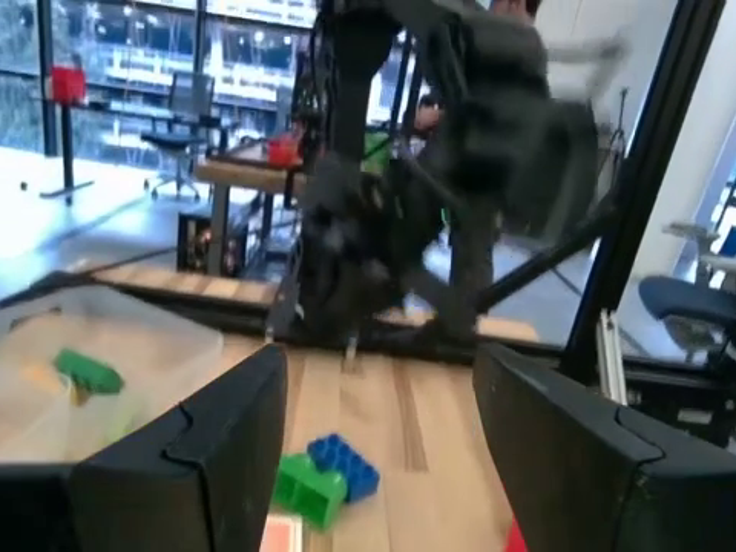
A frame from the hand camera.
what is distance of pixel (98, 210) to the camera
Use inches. 150.0 in
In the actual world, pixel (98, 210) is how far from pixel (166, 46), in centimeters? 149.7 cm
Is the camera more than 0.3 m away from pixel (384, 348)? yes
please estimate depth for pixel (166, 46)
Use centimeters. 407.5 cm
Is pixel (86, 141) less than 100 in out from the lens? no
